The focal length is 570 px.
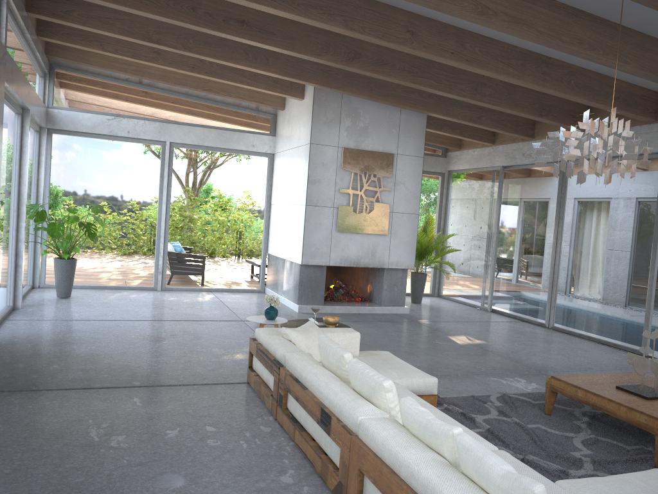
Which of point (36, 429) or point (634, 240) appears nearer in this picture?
point (36, 429)

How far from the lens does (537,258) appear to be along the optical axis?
973 centimetres

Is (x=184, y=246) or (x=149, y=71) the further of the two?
(x=184, y=246)

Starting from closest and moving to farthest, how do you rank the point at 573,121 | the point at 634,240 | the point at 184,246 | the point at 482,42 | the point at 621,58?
the point at 621,58, the point at 482,42, the point at 634,240, the point at 573,121, the point at 184,246

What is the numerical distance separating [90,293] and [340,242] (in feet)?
13.9

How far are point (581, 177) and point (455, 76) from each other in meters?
4.06

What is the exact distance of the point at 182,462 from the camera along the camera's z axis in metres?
3.47

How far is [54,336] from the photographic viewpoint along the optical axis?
6.38 meters

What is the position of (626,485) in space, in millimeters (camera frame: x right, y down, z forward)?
(1515, 1211, 2899)

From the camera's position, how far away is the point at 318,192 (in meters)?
9.05

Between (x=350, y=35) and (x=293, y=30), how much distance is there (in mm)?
1149

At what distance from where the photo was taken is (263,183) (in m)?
10.9

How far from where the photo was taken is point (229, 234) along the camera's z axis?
10.8 meters

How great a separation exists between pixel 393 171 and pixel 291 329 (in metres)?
5.29

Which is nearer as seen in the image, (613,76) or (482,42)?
(482,42)

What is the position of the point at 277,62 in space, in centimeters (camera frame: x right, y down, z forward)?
(-72, -260, 804)

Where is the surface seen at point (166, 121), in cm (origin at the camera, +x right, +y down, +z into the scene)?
(-289, -223, 1016)

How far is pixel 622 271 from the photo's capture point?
8.11m

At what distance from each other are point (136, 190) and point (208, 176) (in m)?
1.30

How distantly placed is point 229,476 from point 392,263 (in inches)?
259

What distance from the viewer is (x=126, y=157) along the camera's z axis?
10.0 meters

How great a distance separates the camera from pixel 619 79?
725 centimetres

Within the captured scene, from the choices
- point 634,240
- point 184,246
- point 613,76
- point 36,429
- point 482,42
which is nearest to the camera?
point 36,429
